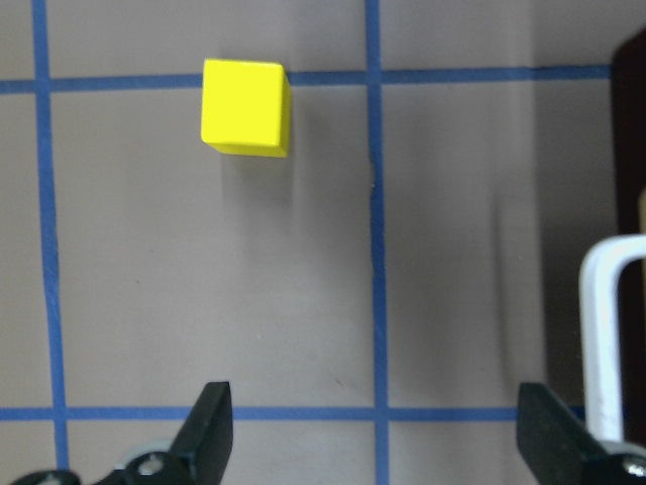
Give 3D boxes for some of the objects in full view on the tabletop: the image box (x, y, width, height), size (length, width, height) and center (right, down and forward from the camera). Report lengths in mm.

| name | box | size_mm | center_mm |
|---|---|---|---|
| yellow cube | [201, 59, 90, 98] | [53, 52, 49] | [-47, -84, 310] |

